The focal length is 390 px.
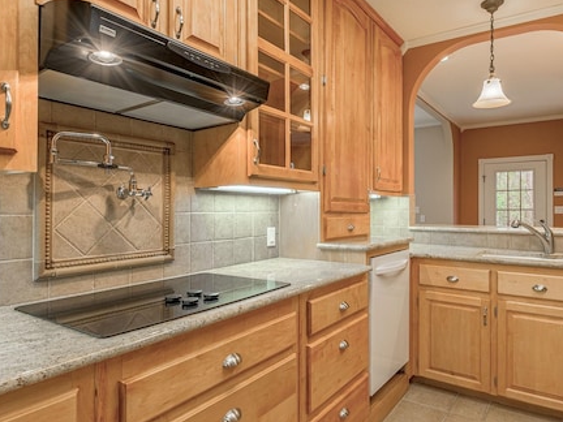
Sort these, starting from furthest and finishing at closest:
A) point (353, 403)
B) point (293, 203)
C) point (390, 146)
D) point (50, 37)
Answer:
point (390, 146)
point (293, 203)
point (353, 403)
point (50, 37)

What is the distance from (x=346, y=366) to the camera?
70.7 inches

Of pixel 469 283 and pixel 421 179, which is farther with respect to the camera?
pixel 421 179

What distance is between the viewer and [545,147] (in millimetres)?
5389

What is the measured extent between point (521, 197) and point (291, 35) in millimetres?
5249

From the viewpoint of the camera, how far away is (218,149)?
1.72 metres

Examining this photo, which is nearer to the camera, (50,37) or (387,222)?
(50,37)

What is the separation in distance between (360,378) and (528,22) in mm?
2626

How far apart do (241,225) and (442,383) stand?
5.65 feet

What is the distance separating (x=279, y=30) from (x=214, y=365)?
4.86ft

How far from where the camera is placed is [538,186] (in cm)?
545

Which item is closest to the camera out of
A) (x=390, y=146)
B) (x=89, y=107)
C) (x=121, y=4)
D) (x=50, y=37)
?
(x=50, y=37)

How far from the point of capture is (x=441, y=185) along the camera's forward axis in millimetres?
5924

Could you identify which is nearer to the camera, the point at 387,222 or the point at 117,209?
the point at 117,209

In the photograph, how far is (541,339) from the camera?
2.08 meters

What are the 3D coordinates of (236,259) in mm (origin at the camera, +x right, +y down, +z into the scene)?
(-222, 251, 2032)

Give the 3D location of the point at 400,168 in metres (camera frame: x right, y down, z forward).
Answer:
(0.96, -0.34, 3.00)

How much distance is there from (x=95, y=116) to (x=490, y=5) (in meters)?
2.47

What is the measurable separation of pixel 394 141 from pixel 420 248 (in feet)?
2.74

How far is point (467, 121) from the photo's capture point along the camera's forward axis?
5815 millimetres

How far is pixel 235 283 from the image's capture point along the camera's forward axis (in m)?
1.59

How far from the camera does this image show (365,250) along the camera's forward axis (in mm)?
1983

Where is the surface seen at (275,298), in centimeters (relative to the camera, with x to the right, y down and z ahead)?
(-1, 30, 136)
